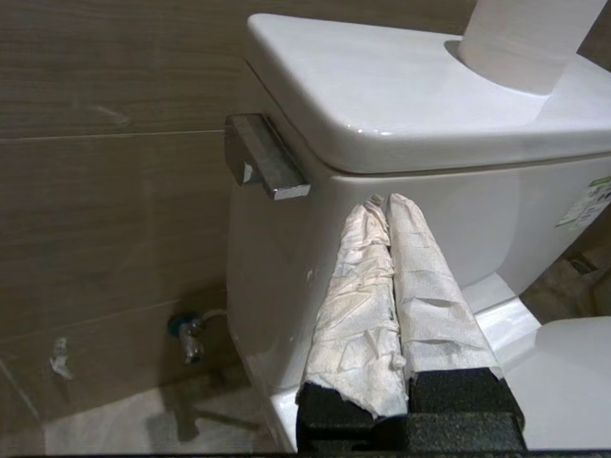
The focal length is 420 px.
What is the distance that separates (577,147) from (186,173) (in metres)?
0.40

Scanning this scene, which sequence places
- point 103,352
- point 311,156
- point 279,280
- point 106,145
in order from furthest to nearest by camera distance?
point 103,352 > point 106,145 > point 279,280 > point 311,156

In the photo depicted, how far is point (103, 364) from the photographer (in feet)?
2.31

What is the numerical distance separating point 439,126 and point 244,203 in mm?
200

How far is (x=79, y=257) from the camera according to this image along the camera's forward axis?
0.53m

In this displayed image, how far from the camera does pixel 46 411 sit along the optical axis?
2.404 ft

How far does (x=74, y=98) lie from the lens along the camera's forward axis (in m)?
0.39

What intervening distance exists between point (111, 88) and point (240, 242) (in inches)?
7.27

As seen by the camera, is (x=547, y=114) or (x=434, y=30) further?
(x=434, y=30)

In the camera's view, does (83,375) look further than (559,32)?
Yes

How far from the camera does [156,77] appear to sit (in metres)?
0.41

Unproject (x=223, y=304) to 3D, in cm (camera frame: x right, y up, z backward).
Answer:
(-13.6, -12.9, -71.2)

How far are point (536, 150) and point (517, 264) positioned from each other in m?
0.20

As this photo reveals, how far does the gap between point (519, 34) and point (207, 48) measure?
0.28m

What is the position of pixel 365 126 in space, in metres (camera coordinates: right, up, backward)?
(0.032, 0.054, -0.215)

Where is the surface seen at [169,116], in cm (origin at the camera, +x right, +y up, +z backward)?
(-13.9, 11.6, -44.2)

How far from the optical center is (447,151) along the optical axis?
0.782 feet

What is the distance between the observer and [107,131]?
1.403 feet

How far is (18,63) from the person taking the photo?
14.01 inches

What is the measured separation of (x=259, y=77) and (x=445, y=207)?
0.15 m

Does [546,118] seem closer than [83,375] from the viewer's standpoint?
Yes

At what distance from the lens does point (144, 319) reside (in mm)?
664

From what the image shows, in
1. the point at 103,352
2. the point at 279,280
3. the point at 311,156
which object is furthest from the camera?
the point at 103,352
